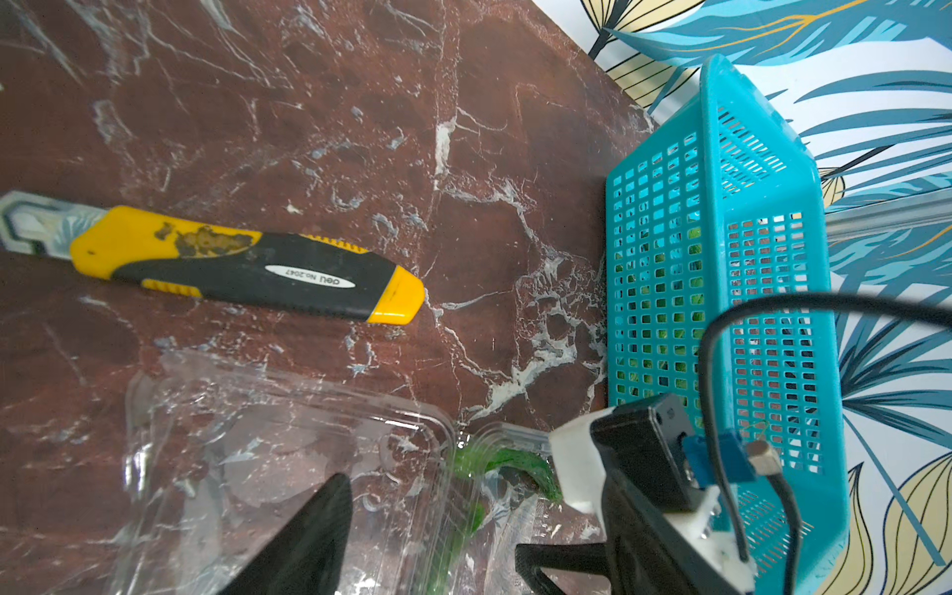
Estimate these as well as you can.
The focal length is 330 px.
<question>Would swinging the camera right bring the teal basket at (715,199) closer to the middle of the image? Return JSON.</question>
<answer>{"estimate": "yes"}</answer>
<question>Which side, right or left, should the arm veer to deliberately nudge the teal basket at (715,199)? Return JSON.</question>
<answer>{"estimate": "right"}</answer>
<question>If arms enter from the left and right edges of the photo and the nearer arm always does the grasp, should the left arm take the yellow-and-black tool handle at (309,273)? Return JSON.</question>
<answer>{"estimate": "yes"}</answer>
